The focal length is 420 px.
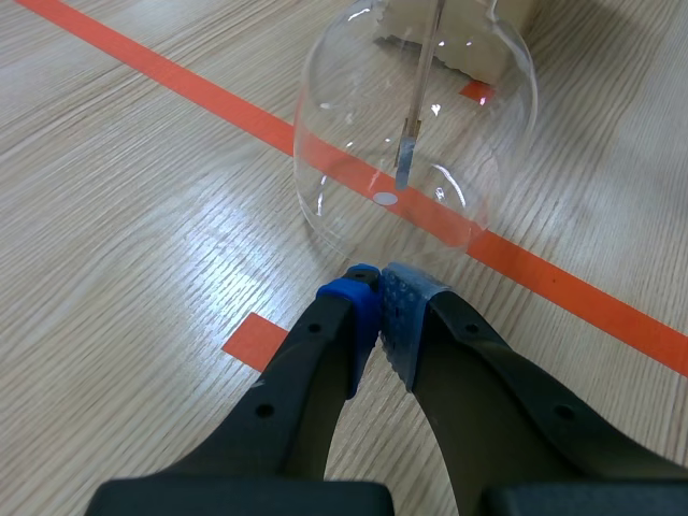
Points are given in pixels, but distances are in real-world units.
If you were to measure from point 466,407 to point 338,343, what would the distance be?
0.03 metres

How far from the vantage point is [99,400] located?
0.15 m

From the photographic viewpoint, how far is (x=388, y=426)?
156 millimetres

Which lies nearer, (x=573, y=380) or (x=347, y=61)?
(x=573, y=380)

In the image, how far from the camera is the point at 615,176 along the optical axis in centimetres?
23.5

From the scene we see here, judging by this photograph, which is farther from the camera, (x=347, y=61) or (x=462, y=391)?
(x=347, y=61)

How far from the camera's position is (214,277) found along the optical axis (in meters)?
0.18

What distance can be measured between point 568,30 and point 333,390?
342 millimetres

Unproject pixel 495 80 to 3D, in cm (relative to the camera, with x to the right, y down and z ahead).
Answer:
(9.6, -12.1, 27.3)

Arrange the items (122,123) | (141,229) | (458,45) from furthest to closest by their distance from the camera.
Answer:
(458,45), (122,123), (141,229)

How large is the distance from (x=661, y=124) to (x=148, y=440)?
0.33 meters

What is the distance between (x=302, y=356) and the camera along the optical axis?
95 mm

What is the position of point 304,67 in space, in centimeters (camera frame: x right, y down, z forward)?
(-2.7, -12.6, 26.7)

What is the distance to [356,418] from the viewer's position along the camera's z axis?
156mm

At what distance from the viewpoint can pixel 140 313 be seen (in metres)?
0.17

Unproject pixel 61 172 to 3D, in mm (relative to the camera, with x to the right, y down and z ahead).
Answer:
(-143, -47, 209)

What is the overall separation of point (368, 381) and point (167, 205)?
0.415 ft

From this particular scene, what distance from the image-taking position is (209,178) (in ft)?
0.70

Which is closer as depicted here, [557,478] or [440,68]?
[557,478]

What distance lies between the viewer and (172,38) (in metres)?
0.28

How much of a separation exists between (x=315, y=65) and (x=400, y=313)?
7.82 inches

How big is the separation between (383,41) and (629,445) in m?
0.28

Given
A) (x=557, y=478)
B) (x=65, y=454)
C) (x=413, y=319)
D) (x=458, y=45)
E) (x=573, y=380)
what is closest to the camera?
(x=557, y=478)
